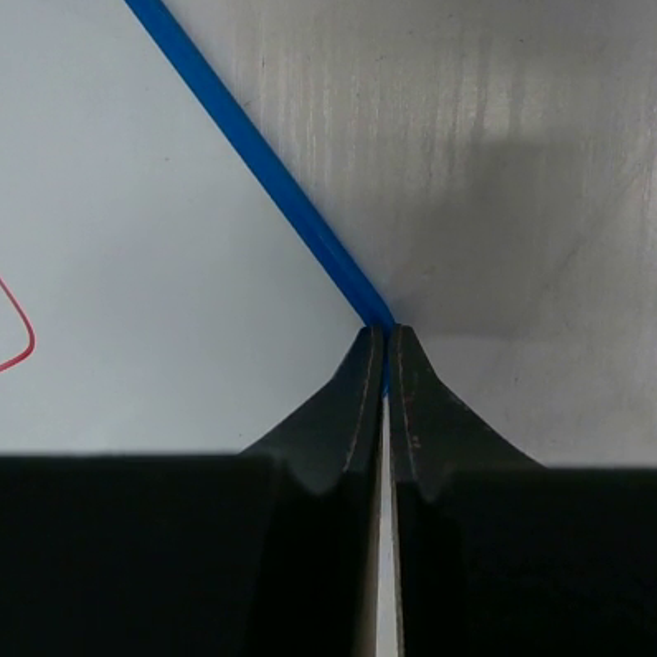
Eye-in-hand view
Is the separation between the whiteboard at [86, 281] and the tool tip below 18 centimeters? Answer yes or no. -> Yes
